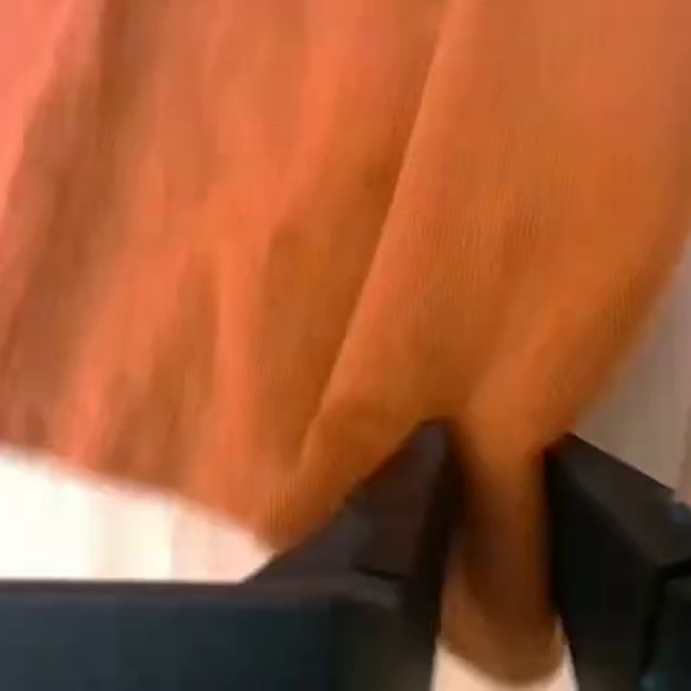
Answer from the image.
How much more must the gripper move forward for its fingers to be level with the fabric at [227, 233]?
~2.7 centimeters

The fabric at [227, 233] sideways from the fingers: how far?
5.0 centimeters to the left

